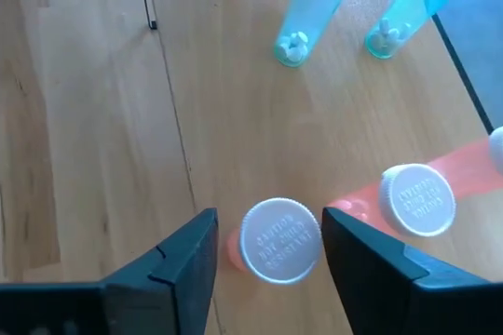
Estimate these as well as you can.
How far from the tips of my gripper is the white cap at (280, 243), in millimeters? Answer: Around 17 mm
